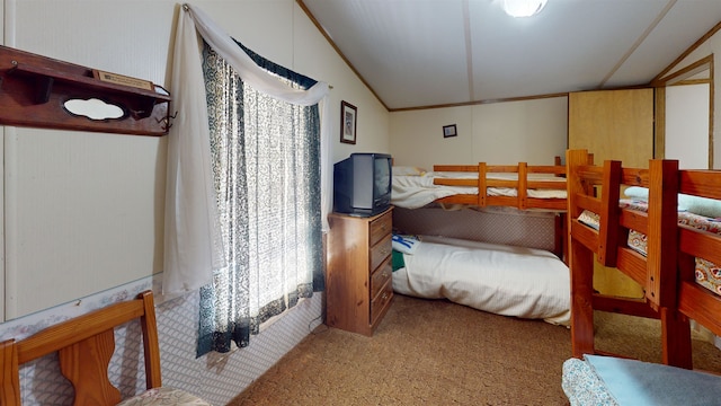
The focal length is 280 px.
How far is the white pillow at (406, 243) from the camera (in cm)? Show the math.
Endpoints: (391, 242), (419, 242)
Physical size ≈ 29.7 cm
Size in pixels = 419 - 391 = 28 px
Distance from the camera = focal length * physical size / size in pixels = 280 * 29.7 / 28 = 297.0 cm
